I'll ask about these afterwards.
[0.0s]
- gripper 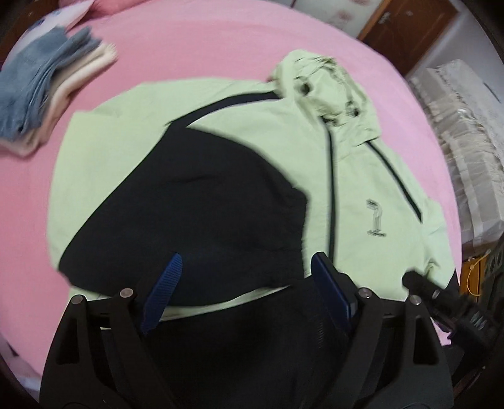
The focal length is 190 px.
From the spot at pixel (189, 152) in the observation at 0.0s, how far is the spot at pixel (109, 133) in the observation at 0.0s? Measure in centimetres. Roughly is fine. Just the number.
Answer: 14
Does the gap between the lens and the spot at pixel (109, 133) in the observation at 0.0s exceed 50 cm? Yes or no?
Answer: no
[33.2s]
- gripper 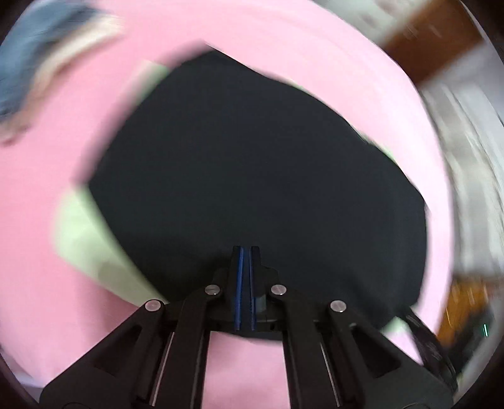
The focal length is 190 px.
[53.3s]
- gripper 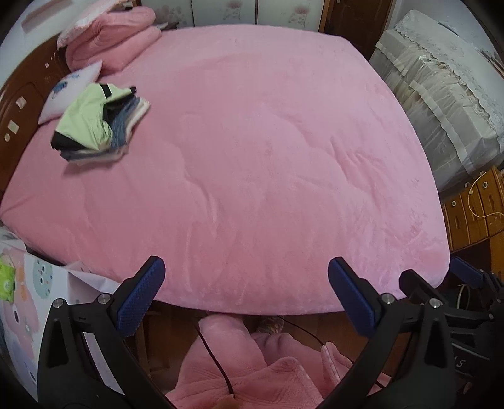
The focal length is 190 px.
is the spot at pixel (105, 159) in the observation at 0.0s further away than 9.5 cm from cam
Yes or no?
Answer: yes
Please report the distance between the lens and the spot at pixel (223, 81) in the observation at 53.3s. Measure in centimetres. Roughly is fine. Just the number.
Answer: 78
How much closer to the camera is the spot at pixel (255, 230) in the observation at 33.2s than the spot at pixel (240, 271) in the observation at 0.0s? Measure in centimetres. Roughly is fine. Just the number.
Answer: 6
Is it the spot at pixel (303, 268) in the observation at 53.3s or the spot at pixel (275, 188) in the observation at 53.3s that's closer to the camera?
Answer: spot at pixel (303, 268) in the observation at 53.3s
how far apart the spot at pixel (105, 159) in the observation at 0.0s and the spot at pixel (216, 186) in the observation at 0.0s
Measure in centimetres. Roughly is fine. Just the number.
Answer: 16
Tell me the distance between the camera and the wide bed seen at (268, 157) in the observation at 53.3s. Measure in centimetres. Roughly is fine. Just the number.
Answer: 64
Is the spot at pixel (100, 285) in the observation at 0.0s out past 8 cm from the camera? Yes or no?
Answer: yes
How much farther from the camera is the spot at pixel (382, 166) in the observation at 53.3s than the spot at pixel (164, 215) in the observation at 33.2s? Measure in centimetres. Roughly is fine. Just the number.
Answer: 55
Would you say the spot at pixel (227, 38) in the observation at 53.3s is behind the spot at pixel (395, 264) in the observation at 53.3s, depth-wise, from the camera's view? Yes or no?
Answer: yes
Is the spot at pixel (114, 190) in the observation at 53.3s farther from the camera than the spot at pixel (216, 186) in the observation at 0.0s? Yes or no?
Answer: yes
